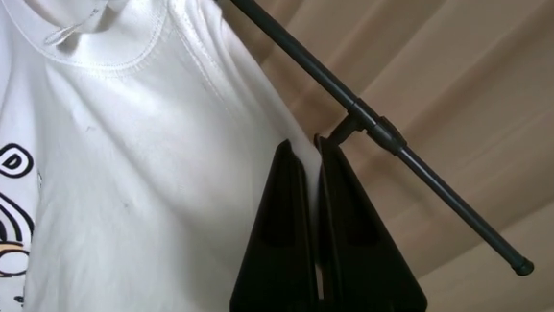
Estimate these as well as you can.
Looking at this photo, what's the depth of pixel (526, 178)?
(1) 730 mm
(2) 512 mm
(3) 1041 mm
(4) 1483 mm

2

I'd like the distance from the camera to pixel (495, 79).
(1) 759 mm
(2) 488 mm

2

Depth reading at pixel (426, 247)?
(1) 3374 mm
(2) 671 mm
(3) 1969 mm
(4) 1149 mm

2

